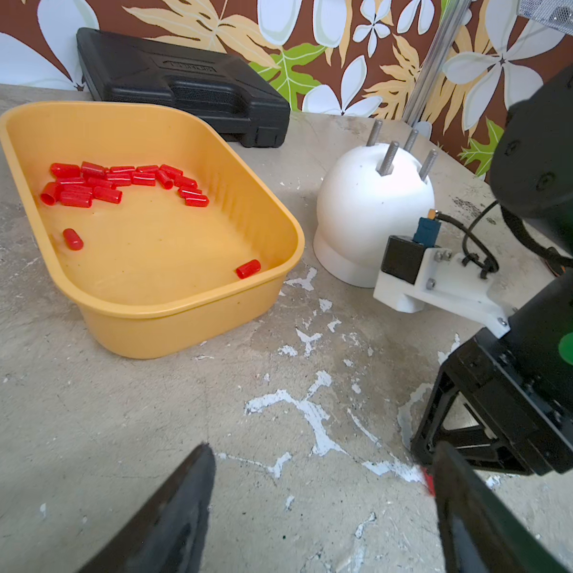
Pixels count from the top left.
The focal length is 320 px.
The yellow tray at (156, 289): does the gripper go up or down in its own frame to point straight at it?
down
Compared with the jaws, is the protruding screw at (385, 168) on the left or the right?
right
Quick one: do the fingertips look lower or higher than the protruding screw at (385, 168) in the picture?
Lower
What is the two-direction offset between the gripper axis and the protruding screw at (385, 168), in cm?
5.0 right, 4.5 up
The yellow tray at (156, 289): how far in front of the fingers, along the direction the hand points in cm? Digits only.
16.5
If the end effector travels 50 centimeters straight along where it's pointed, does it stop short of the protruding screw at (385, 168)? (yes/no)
No
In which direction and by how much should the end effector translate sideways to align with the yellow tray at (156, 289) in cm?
13.7 left
